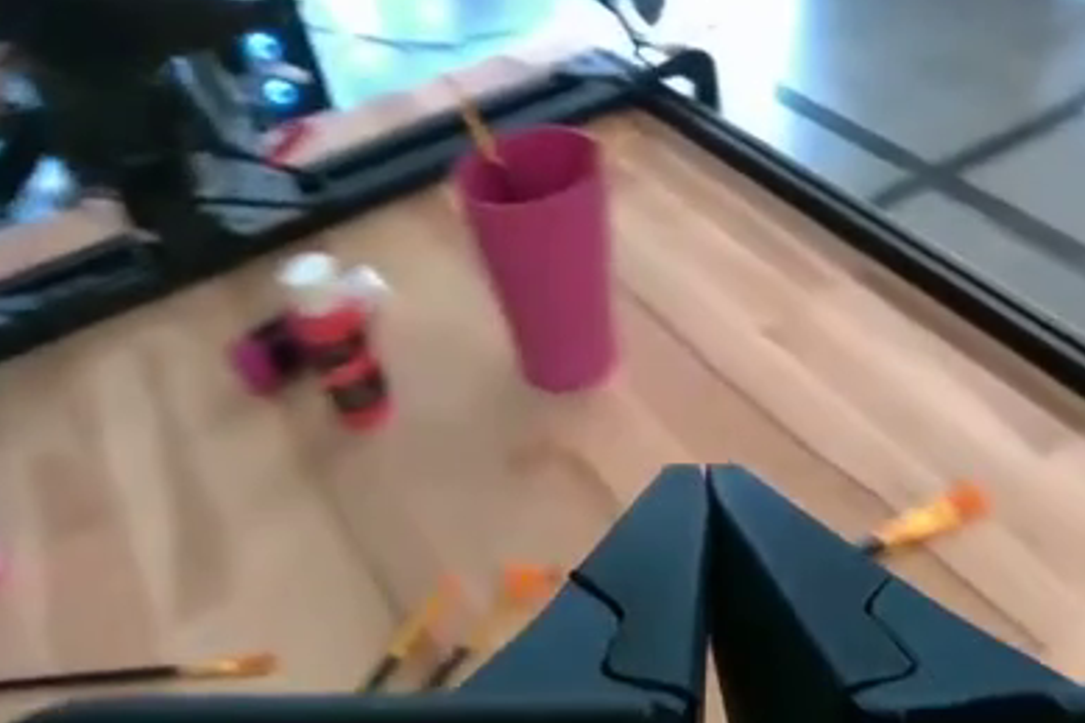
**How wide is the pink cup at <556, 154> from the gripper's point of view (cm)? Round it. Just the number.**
6

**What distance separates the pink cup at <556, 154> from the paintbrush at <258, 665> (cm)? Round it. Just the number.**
28

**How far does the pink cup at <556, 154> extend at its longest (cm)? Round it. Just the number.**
14

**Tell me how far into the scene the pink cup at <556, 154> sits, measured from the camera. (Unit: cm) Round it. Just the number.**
47

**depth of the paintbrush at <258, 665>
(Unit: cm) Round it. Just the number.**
41

